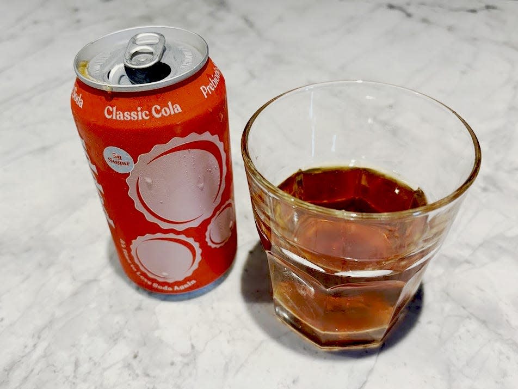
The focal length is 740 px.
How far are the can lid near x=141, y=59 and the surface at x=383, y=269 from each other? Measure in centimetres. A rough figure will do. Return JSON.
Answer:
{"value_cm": 13}
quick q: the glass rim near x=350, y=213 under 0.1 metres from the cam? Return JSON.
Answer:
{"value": false}
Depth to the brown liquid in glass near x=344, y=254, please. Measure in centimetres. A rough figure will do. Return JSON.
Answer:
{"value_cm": 31}
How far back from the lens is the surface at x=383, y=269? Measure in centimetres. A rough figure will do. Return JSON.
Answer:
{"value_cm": 31}
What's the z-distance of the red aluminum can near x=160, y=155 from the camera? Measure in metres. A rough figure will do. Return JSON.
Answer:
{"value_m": 0.31}
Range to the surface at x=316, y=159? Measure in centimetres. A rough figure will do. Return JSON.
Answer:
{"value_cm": 37}
